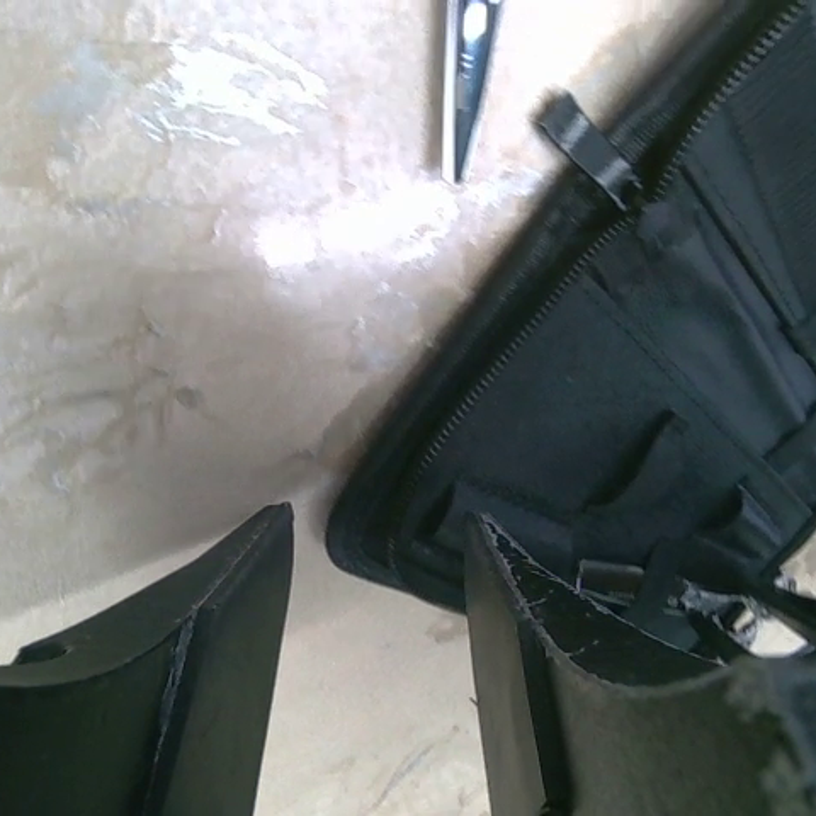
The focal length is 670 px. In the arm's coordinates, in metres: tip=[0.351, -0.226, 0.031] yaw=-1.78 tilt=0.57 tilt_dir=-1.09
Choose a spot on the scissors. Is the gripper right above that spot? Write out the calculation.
Scissors: at (461, 84)
Where the gripper would land: (356, 494)
Offset right in the picture ≈ 0.021 m
Offset up in the picture ≈ 0.087 m
Picture right, in the arm's axes = (cos(yaw), sin(yaw)) = (cos(-1.78), sin(-1.78)) = (-0.208, -0.978)
Picture up, in the arm's axes = (-sin(yaw), cos(yaw)) = (0.978, -0.208)
Move = offset right × picture right + offset up × picture up = 0.021 × (-0.208, -0.978) + 0.087 × (0.978, -0.208) = (0.081, -0.039) m
New position = tip + move = (0.351, -0.226) + (0.081, -0.039) = (0.432, -0.265) m
Length of the move = √(0.081² + (-0.039)²) = 0.090 m
Lined up (within 0.02 m)? 0.090 ≥ 0.02, so no
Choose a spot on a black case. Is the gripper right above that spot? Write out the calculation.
Black case: at (702, 347)
Where the gripper would land: (356, 494)
Offset right in the picture ≈ 0.103 m
Offset up in the picture ≈ 0.021 m
Picture right, in the arm's axes = (cos(yaw), sin(yaw)) = (cos(-1.78), sin(-1.78)) = (-0.208, -0.978)
Picture up, in the arm's axes = (-sin(yaw), cos(yaw)) = (0.978, -0.208)
Move = offset right × picture right + offset up × picture up = 0.103 × (-0.208, -0.978) + 0.021 × (0.978, -0.208) = (-0.001, -0.105) m
New position = tip + move = (0.351, -0.226) + (-0.001, -0.105) = (0.350, -0.331) m
Length of the move = √((-0.001)² + (-0.105)²) = 0.105 m
Lined up (within 0.02 m)? 0.105 ≥ 0.02, so no
